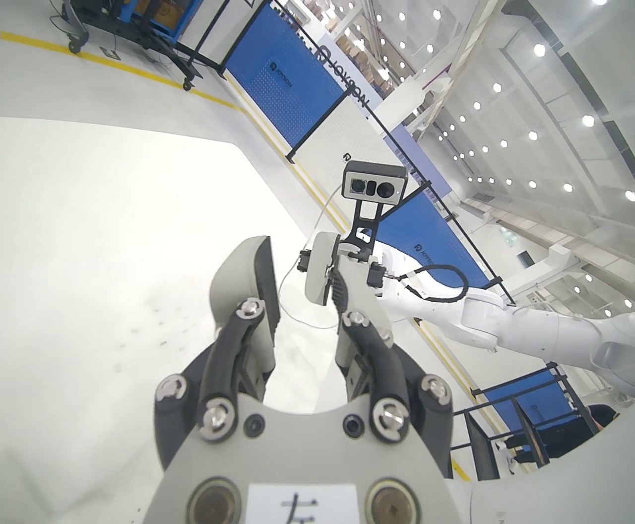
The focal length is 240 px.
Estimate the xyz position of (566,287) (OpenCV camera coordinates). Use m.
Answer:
(5.087, 0.485, 4.319)

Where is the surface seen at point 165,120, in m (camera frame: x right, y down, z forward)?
(-1.018, -1.020, 1.638)

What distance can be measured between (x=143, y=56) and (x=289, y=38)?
1.644 metres

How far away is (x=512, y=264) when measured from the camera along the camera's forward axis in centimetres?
508.3

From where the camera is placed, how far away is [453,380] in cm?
352.6

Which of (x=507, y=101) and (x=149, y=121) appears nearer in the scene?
(x=149, y=121)

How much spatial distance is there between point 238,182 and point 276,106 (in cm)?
298.8

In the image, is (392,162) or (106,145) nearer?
(106,145)

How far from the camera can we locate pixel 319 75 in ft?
8.801

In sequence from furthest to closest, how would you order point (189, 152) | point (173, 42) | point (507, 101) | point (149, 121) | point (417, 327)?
point (507, 101)
point (417, 327)
point (173, 42)
point (149, 121)
point (189, 152)

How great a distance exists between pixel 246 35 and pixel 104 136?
3.515 metres

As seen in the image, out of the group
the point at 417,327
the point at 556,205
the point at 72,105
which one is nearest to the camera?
the point at 72,105

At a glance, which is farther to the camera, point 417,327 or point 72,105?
point 417,327

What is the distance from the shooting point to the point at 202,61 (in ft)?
8.814

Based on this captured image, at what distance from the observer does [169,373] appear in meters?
0.264

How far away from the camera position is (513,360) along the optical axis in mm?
3427

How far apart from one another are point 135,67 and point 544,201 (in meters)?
7.581

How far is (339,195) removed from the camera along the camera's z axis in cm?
319.1

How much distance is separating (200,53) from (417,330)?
4.582 meters

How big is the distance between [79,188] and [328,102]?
3.118 metres

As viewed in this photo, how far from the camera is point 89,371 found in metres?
0.212

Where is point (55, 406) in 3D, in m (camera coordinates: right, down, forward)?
(-0.215, 0.122, 0.181)

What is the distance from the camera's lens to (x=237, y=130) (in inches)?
96.66
